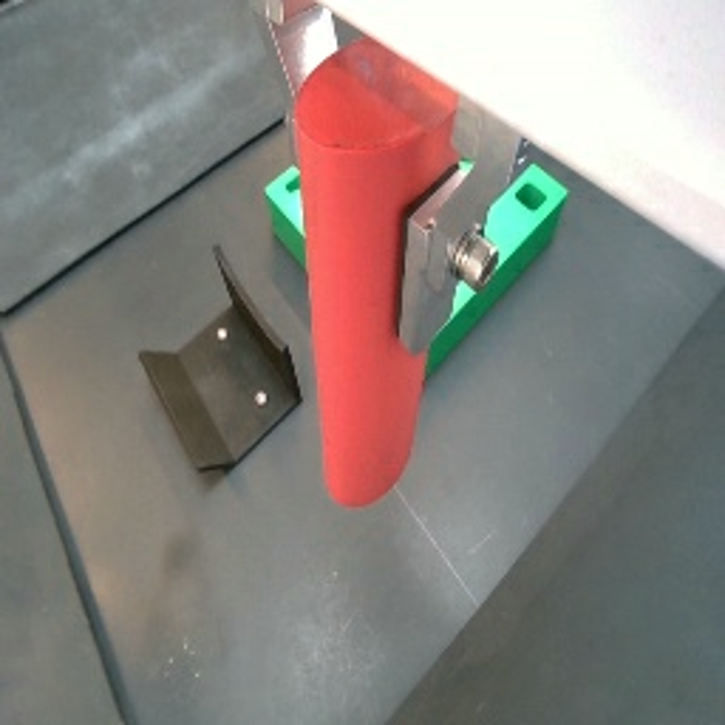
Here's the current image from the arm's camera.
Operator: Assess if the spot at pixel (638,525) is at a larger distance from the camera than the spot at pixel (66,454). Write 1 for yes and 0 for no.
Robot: 0
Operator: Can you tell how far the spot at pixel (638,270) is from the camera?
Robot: 0.470 meters
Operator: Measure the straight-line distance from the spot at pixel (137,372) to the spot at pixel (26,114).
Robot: 0.264 meters
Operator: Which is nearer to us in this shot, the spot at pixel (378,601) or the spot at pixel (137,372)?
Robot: the spot at pixel (378,601)
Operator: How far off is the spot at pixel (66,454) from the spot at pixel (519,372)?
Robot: 0.447 meters
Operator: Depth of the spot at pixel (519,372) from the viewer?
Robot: 0.432 meters
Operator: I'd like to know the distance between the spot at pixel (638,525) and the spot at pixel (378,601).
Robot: 0.198 meters
